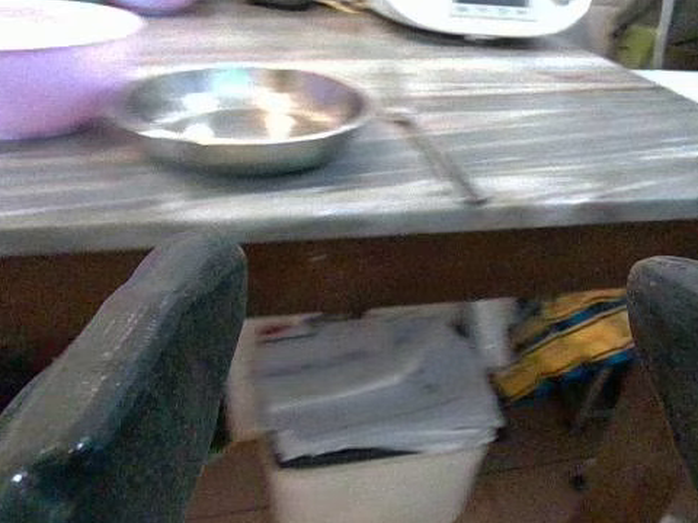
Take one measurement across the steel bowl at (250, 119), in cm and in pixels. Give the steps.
Actual size ≈ 14.4 cm
Endpoints: (108, 119), (368, 119)
Apparent size = 368 − 108 = 260 px
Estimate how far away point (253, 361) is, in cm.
85.2
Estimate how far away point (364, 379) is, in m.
0.836
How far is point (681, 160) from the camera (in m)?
0.413
